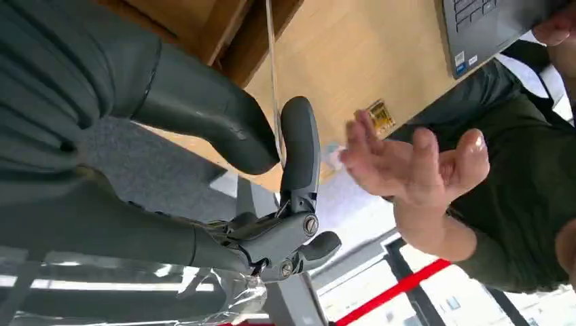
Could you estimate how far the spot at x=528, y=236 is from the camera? 57.2 centimetres
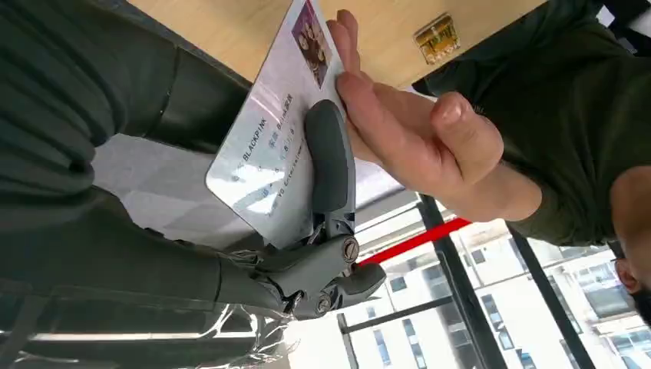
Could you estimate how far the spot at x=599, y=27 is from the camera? 70.5 centimetres
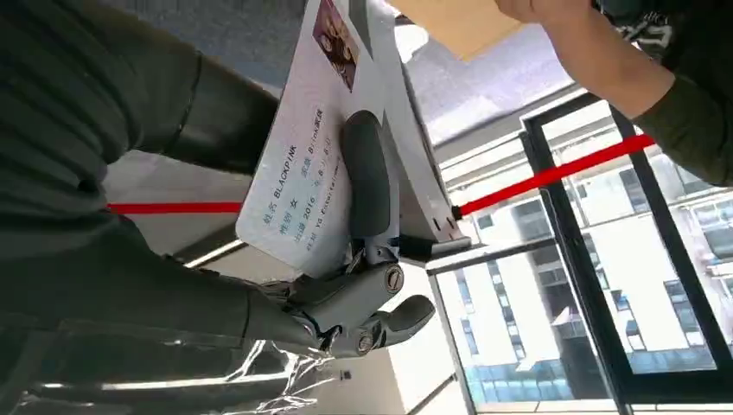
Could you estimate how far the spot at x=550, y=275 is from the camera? 302.8 centimetres
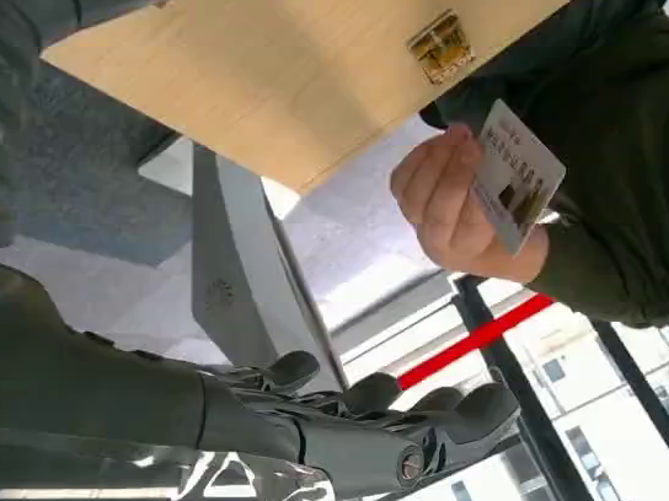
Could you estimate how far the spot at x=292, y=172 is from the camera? 62.5 centimetres
